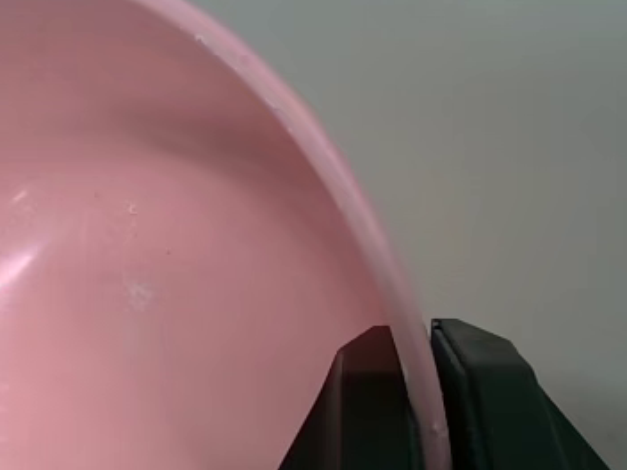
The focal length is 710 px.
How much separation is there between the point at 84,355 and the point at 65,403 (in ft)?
0.04

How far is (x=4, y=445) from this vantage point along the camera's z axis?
0.476 ft

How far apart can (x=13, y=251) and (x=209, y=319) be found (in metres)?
0.04

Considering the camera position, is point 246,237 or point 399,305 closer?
point 399,305

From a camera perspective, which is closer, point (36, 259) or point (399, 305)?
point (399, 305)

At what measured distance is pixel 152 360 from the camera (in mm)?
135

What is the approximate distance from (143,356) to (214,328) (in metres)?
0.02

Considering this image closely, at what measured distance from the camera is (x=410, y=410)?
2.68 inches

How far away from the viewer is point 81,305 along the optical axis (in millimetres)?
139

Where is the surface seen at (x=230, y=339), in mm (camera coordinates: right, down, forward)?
(-15, 19, 127)

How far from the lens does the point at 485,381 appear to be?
6.9cm

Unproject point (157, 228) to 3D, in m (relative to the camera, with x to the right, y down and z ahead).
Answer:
(-0.028, -0.001, 0.129)

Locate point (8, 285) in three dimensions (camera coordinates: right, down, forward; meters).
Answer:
(-0.061, 0.010, 0.142)

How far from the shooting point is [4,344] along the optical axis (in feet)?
0.47

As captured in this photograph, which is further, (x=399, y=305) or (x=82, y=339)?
(x=82, y=339)

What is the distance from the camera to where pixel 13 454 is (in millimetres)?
145

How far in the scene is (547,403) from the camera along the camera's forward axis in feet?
0.22

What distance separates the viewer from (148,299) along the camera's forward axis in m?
0.13

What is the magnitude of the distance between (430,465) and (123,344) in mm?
84
